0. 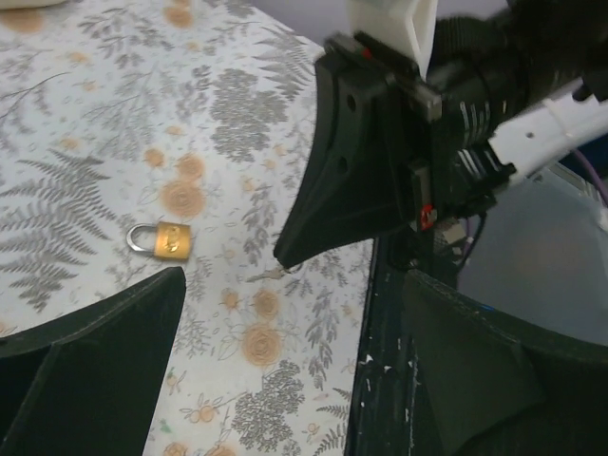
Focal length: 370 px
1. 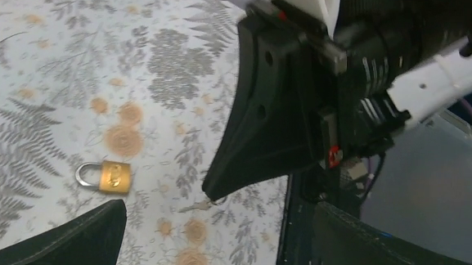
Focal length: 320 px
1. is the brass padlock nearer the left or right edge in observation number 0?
left
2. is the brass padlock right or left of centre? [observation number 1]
left
